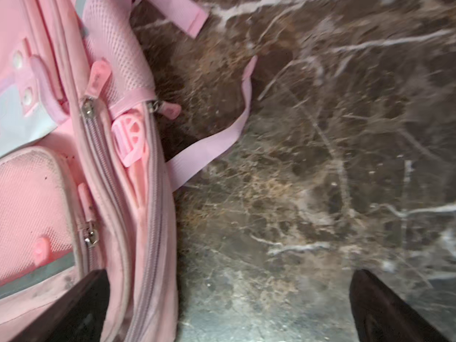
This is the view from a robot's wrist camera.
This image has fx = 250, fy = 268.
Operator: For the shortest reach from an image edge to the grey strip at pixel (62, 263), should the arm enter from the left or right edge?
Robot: left
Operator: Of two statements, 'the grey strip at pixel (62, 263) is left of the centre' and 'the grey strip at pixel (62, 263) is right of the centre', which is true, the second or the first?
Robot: the first
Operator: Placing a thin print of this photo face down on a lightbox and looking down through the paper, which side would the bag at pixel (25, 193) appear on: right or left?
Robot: right
